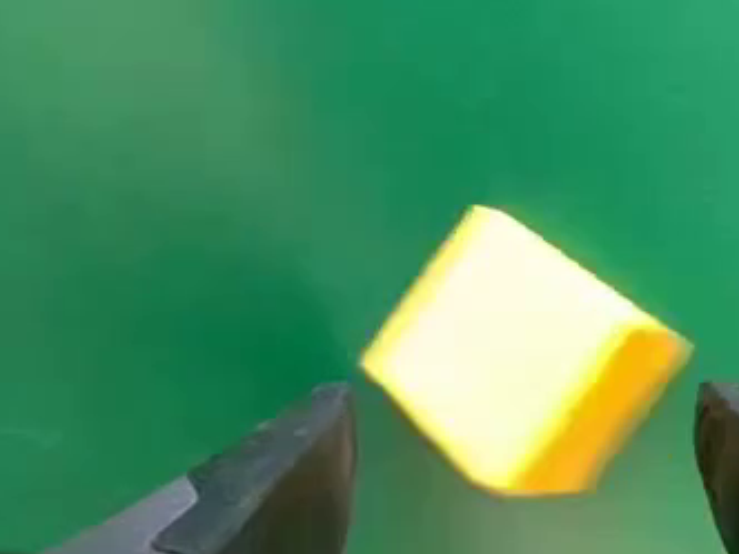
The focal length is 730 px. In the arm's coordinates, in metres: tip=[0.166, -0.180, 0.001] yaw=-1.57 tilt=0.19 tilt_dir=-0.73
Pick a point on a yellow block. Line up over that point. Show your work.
Yellow block: at (519, 350)
Spot straight below the gripper: (540, 412)
Gap right in the image ≈ -0.005 m
Gap up in the image ≈ 0.012 m
Image right, in the arm's axes = (cos(yaw), sin(yaw)) = (cos(-1.57), sin(-1.57)) = (0.001, -1.000)
Image up, in the arm's axes = (-sin(yaw), cos(yaw)) = (1.000, 0.001)
Move = gap right × image right + gap up × image up = -0.005 × (0.001, -1.000) + 0.012 × (1.000, 0.001) = (0.012, 0.005) m
Goal = tip + move = (0.166, -0.180) + (0.012, 0.005) = (0.178, -0.175) m
Length of the move = √(0.012² + 0.005²) = 0.013 m
Lined up already (within 0.02 m)? 0.013 < 0.02, so yes
